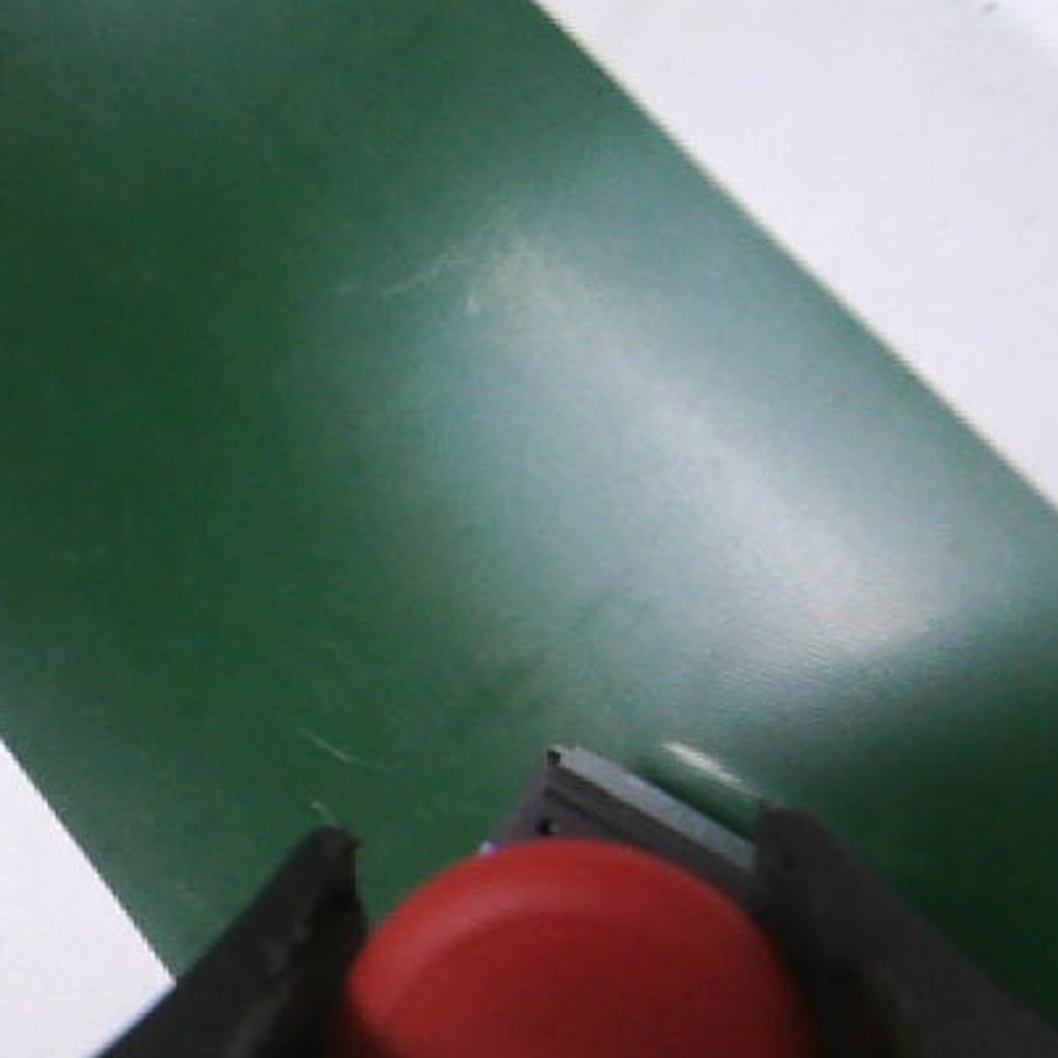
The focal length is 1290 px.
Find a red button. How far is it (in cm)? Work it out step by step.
Location: (575, 1048)
Endpoints: (335, 1036), (814, 1036)
Apparent size = 814 - 335 = 479 px
Physical size: about 3.4 cm
Depth = focal length * physical size / apparent size = 1290 * 3.4 / 479 = 9.2 cm
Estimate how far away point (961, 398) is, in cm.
25.7
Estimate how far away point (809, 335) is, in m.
0.194
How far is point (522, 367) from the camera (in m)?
0.206
